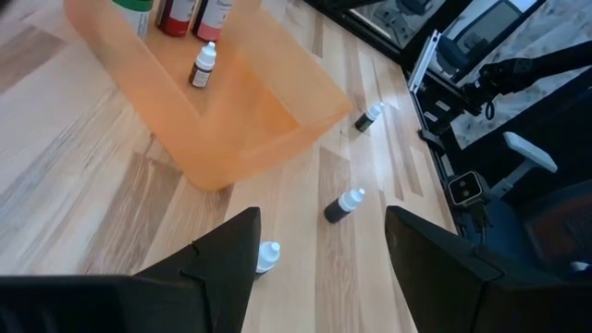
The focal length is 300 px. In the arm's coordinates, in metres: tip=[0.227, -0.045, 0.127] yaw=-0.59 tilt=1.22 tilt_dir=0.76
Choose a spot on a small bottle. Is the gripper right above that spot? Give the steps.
Small bottle: at (346, 203)
Spot straight below the gripper: (202, 331)
Offset right in the picture ≈ 0.099 m
Offset up in the picture ≈ 0.119 m
Picture right, in the arm's axes = (cos(yaw), sin(yaw)) = (cos(-0.59), sin(-0.59)) = (0.831, -0.556)
Picture up, in the arm's axes = (-sin(yaw), cos(yaw)) = (0.556, 0.831)
Move = offset right · picture right + offset up · picture up = 0.099 · (0.831, -0.556) + 0.119 · (0.556, 0.831) = (0.148, 0.044) m
New position = tip + move = (0.227, -0.045) + (0.148, 0.044) = (0.375, -0.001) m
Length of the move = √(0.148² + 0.044²) = 0.154 m
Lined up (within 0.02 m)? 0.154 ≥ 0.02, so no
